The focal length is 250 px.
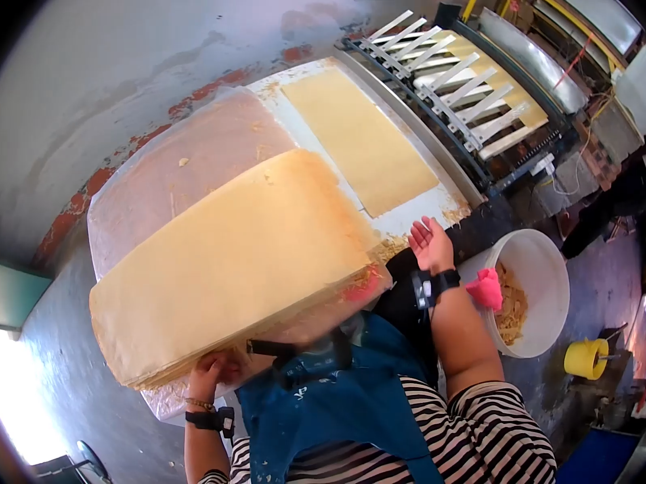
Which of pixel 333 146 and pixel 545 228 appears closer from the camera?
pixel 333 146

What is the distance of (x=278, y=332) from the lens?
1.637 ft

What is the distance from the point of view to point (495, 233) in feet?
3.591

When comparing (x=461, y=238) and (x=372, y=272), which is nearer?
(x=372, y=272)

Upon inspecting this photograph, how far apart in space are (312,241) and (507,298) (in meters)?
0.947

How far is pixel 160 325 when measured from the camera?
39.8 cm

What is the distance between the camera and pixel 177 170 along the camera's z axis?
0.610 meters

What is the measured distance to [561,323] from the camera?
569mm

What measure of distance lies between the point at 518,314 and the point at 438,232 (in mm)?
783

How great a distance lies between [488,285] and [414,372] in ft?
1.225

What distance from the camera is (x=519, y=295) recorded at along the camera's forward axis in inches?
33.31

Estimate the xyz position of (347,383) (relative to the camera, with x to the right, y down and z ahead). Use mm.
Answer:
(30, 182, 281)

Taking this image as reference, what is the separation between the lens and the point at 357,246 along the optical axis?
44.2 cm

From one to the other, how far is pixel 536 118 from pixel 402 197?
787 millimetres

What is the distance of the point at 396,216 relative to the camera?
71.1 centimetres

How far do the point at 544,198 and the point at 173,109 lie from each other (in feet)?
6.798

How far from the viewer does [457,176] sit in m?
0.696

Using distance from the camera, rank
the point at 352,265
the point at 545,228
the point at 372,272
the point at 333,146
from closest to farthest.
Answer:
1. the point at 352,265
2. the point at 372,272
3. the point at 333,146
4. the point at 545,228

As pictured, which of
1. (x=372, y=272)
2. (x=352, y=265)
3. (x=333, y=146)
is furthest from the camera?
(x=333, y=146)

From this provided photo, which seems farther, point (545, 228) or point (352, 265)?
point (545, 228)

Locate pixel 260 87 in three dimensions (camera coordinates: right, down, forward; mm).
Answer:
(-268, -647, 875)

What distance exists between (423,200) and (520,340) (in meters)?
0.717

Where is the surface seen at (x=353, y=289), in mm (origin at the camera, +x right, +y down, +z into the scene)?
(66, 102, 521)
